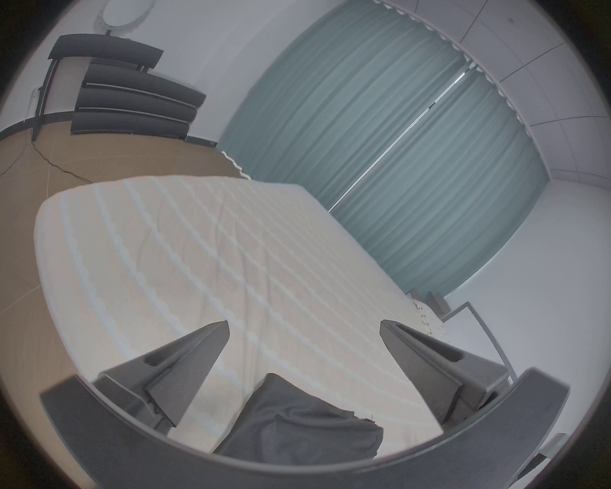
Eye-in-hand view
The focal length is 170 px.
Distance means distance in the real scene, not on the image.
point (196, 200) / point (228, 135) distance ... 73 inches.
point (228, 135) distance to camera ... 65 inches.
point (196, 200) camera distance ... 15 inches.
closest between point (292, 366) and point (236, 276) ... Point (292, 366).
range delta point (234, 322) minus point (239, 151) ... -57 inches.
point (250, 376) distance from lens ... 8 inches.
